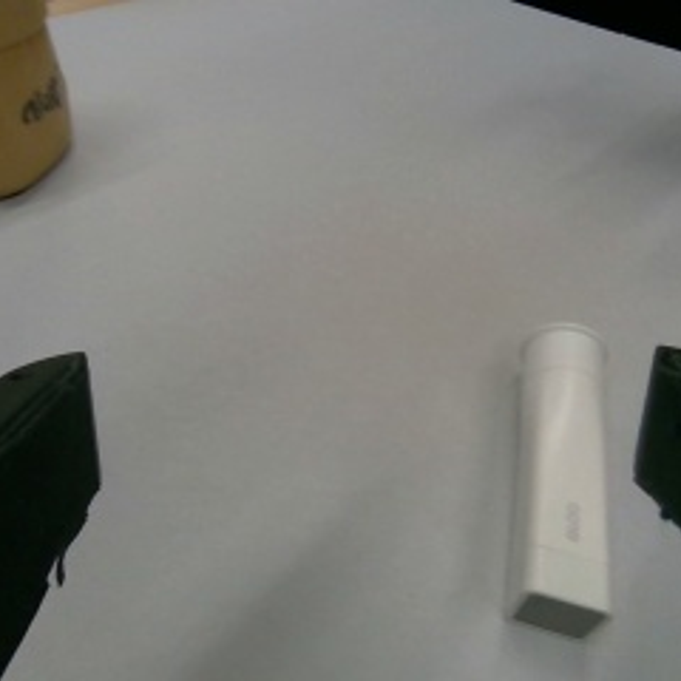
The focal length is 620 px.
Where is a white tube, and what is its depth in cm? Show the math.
Location: (563, 478)
Opposite edges: (515, 480), (605, 480)
Size in pixels = 605 − 515 = 90 px
Actual size ≈ 2.2 cm
Distance from the camera = focal length × actual size ÷ size in pixels = 620 × 2.2 ÷ 90 = 15.2 cm
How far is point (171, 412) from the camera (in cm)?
19.3
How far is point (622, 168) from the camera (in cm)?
31.7
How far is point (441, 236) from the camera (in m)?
0.267
